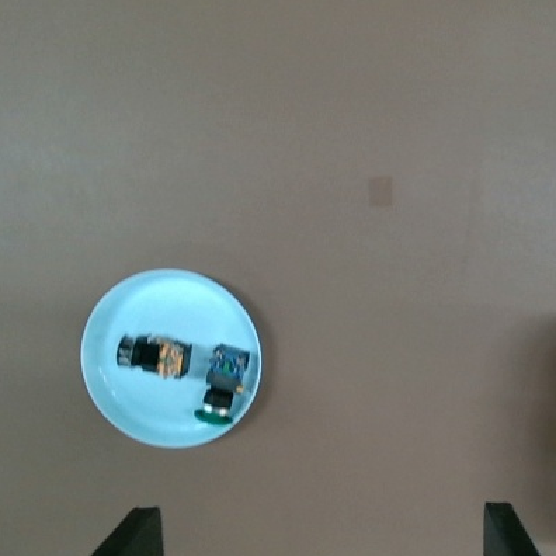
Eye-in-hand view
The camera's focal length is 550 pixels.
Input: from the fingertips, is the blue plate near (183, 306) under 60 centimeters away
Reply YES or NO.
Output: YES
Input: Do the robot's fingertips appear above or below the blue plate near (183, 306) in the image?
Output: below
